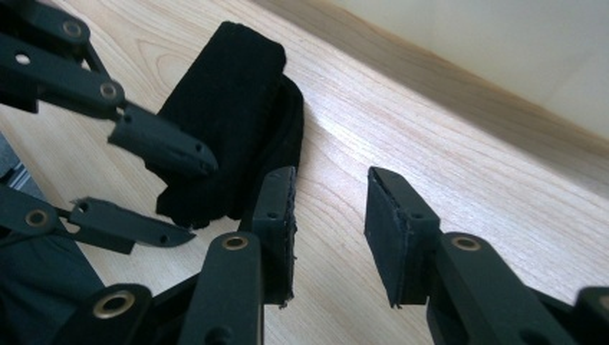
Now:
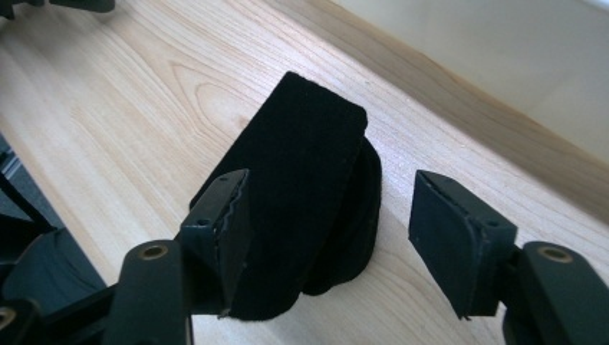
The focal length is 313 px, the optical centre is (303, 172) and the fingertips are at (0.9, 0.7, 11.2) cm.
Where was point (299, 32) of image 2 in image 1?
[245, 4]
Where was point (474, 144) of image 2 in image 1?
[391, 83]
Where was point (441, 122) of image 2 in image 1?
[363, 67]
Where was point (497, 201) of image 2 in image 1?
[409, 129]
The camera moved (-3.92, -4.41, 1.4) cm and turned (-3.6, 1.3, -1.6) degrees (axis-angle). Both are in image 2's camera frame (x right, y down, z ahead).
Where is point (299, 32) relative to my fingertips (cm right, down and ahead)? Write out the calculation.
In image 1: (245, 4)
Lens distortion: small
Corrected for the turn = (245, 4) rotated by (3.6, -1.3, 1.6) degrees = (241, -25)
Disparity in x = 241 − 299 = -58 px
Pixels from centre = 241 − 303 = -62 px
Depth = (focal length × move right − pixels from centre × move ahead) ÷ disparity = (313 × (-3.92) − (-62) × 1.4) ÷ (-58) = (-1226.96 − (-86.8)) ÷ (-58) = -1140.16 ÷ (-58) = 19.7 cm
Right of the camera = (x − centre x) × depth ÷ focal length = (299 − 303) × 19.7 ÷ 313 = -0.3 cm
Down from the camera = (y − centre y) × depth ÷ focal length = (32 − 172) × 19.7 ÷ 313 = -8.8 cm
From the fingertips = (right, down, depth) − fingertips = (-0.3, -8.8, 19.7) − (0.9, 0.7, 11.2) = (-1.2, -9.5, 8.5) cm
Is that point where the fingertips would close? no
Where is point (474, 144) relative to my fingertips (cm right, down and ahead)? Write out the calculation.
In image 1: (391, 83)
Lens distortion: small
Corrected for the turn = (391, 83) rotated by (3.6, -1.3, 1.6) degrees = (388, 64)
Disparity in x = 388 − 474 = -86 px
Pixels from centre = 388 − 303 = 85 px
Depth = (focal length × move right − pixels from centre × move ahead) ÷ disparity = (313 × (-3.92) − 85 × 1.4) ÷ (-86) = (-1226.96 − 119) ÷ (-86) = -1345.96 ÷ (-86) = 15.7 cm
Right of the camera = (x − centre x) × depth ÷ focal length = (474 − 303) × 15.7 ÷ 313 = 8.6 cm
Down from the camera = (y − centre y) × depth ÷ focal length = (144 − 172) × 15.7 ÷ 313 = -1.4 cm
From the fingertips = (right, down, depth) − fingertips = (8.6, -1.4, 15.7) − (0.9, 0.7, 11.2) = (7.7, -2.1, 4.5) cm
Is that point where the fingertips would close? no
